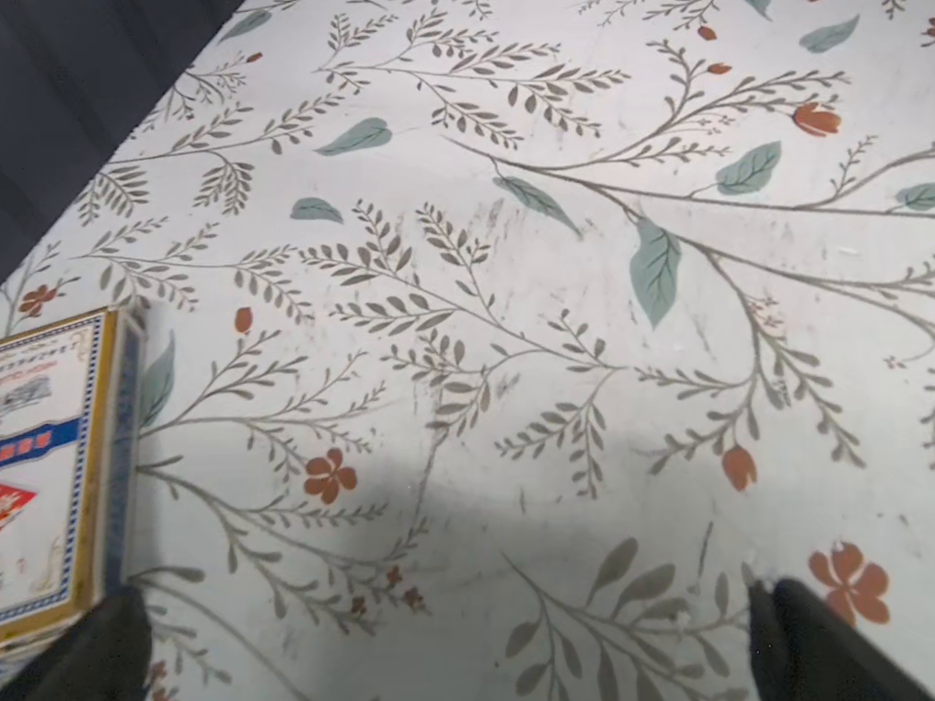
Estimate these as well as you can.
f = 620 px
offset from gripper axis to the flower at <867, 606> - 3.6 inches to the right / 1.4 inches down
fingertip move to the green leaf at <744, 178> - 4.0 inches to the right / 0.7 inches up / 5.5 inches forward
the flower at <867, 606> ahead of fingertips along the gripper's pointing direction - 1.0 inches
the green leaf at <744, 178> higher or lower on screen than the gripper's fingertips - higher
